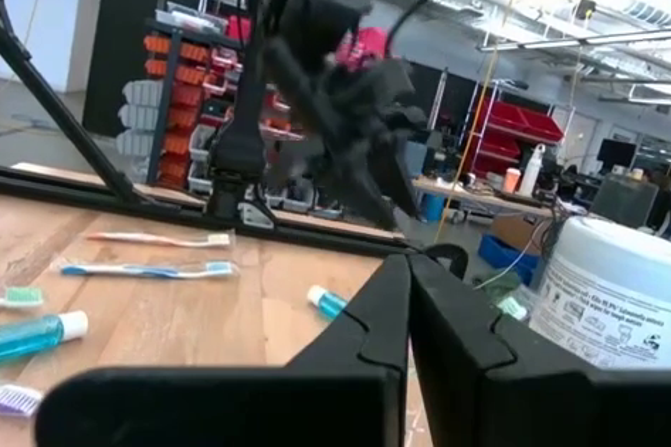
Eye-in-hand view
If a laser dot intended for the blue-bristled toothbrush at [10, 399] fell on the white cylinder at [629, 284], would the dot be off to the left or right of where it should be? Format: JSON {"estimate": "right"}
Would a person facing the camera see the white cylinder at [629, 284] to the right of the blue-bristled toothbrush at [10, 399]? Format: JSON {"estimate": "no"}
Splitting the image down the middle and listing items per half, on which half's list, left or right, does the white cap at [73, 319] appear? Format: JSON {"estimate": "left"}
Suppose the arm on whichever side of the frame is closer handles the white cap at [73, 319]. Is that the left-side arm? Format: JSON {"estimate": "yes"}
